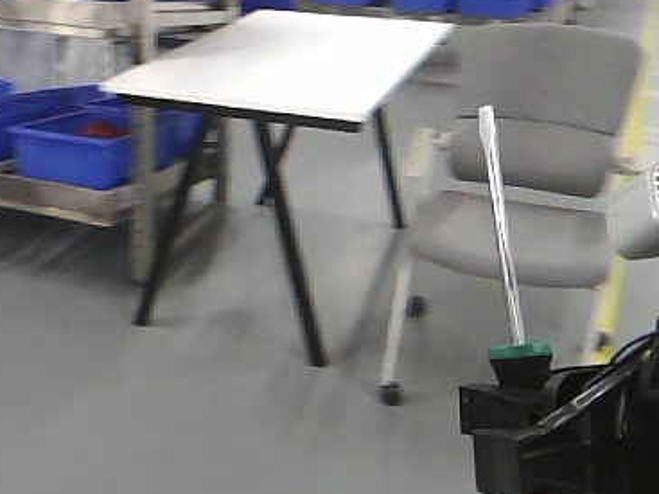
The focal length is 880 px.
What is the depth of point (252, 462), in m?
2.065
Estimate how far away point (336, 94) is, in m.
2.133
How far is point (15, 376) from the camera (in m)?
2.334
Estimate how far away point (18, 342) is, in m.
2.531
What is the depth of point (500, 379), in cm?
37.1
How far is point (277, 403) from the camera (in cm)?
231.8
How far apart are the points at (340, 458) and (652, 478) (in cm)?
182.7
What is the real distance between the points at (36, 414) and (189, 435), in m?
0.401
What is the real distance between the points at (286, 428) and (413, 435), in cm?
30.9
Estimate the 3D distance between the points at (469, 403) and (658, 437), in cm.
9.1
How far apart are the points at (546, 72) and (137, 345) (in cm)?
132.3
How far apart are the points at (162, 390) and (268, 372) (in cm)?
32.0
